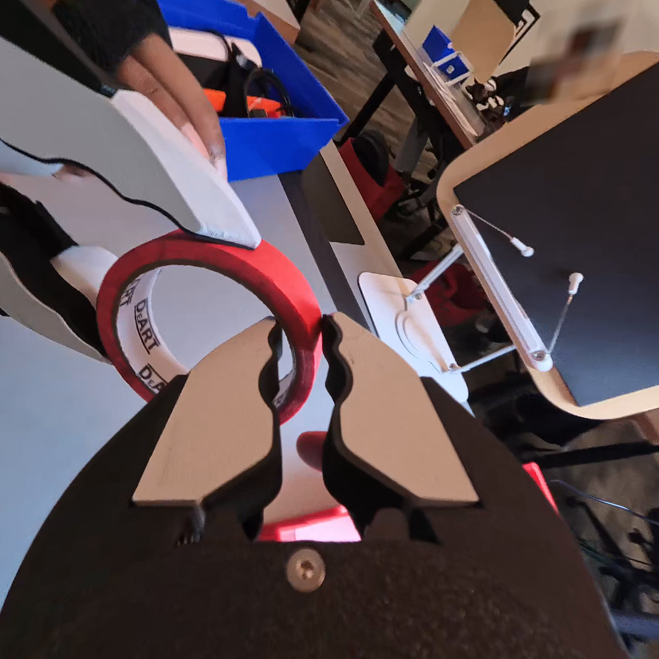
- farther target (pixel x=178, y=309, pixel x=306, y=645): pixel x=178, y=309
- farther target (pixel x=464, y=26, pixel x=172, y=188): pixel x=464, y=26
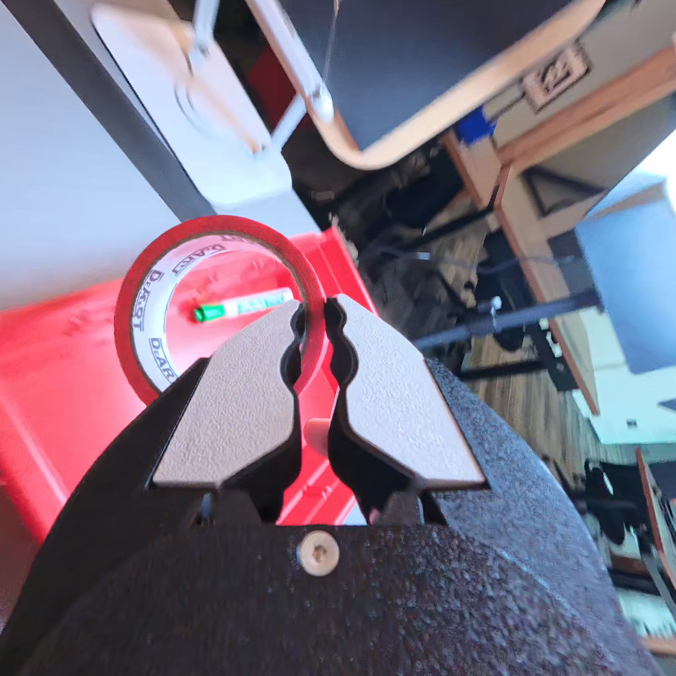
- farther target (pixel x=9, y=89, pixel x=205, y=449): pixel x=9, y=89
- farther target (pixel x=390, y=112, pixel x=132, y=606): pixel x=390, y=112
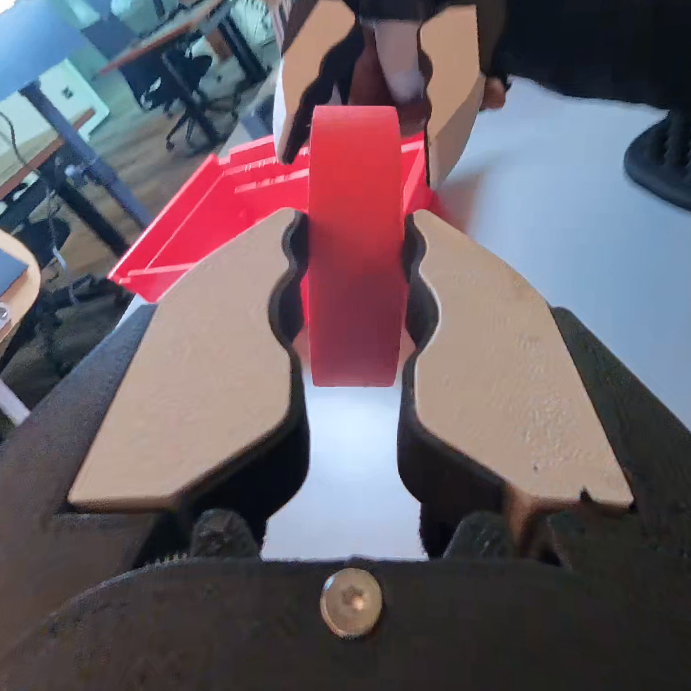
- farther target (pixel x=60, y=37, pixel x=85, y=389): pixel x=60, y=37
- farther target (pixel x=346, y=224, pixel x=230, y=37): pixel x=230, y=37
